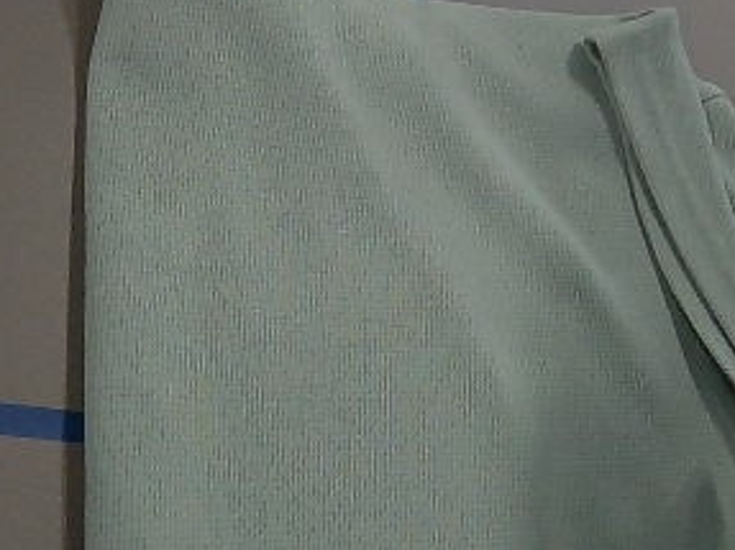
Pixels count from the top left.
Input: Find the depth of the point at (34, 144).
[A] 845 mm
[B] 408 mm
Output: B
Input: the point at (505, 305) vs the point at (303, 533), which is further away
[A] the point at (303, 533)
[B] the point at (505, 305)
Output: B
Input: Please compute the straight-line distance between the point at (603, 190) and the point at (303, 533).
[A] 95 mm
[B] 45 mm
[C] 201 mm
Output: C
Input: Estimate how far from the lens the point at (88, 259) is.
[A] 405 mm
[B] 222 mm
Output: A
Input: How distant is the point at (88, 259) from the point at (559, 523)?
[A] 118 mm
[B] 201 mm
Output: B
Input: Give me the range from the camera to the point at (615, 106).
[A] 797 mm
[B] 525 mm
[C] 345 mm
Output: B
